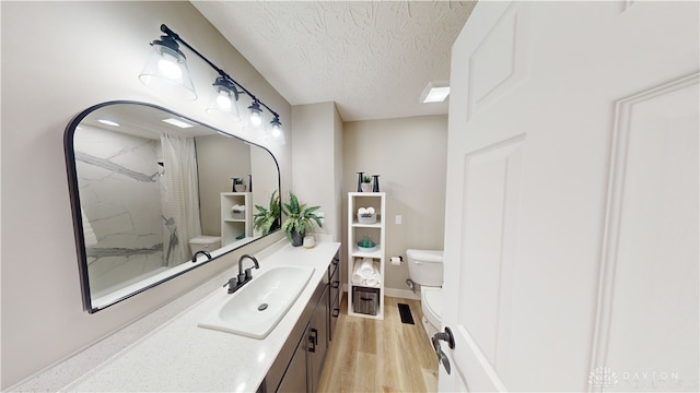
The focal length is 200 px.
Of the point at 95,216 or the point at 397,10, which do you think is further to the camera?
the point at 397,10

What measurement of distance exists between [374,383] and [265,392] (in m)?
1.06

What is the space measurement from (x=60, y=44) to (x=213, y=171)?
2.04 ft

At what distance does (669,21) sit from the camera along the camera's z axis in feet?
0.74

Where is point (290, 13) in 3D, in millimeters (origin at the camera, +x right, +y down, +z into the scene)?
(-296, -908, 974)

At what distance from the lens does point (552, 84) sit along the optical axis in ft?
1.16

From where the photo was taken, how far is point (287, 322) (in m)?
0.85

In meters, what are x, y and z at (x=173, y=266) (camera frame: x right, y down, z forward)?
(-0.80, 0.32, 0.89)

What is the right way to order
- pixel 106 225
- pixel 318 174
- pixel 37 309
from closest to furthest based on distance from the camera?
1. pixel 37 309
2. pixel 106 225
3. pixel 318 174

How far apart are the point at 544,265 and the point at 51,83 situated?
132cm

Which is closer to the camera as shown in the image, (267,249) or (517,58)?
(517,58)

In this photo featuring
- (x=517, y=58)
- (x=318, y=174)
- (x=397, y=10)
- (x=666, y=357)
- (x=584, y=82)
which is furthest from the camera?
(x=318, y=174)

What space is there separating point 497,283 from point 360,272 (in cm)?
163

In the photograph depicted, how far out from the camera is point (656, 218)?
242 millimetres

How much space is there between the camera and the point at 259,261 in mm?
1455

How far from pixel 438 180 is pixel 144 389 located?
2.38m

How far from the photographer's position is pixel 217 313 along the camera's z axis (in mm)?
871

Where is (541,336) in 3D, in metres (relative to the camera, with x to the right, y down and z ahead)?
(0.35, 0.26, 0.36)

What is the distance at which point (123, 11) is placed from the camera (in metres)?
0.71

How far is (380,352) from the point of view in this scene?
5.28 ft

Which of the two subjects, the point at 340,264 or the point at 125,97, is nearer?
the point at 125,97

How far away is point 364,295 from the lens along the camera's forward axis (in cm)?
197

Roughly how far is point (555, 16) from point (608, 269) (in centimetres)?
43
